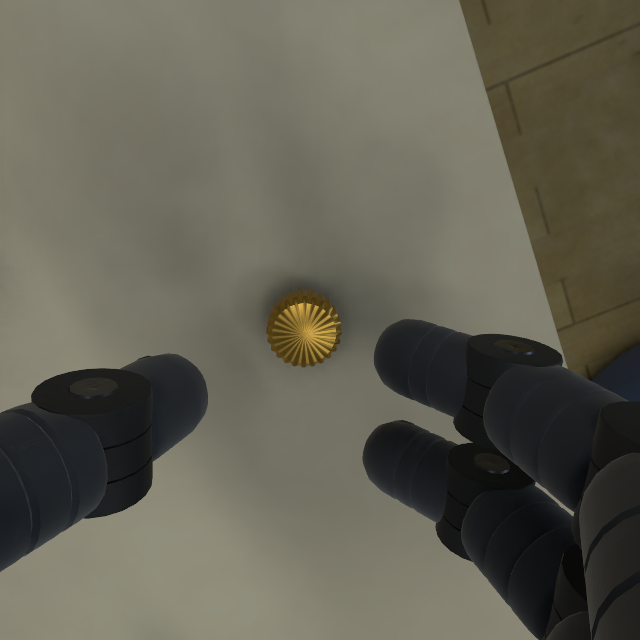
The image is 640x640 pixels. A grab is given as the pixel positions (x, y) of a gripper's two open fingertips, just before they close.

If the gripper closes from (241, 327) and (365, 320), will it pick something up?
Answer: Yes

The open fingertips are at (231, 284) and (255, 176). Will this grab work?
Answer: No

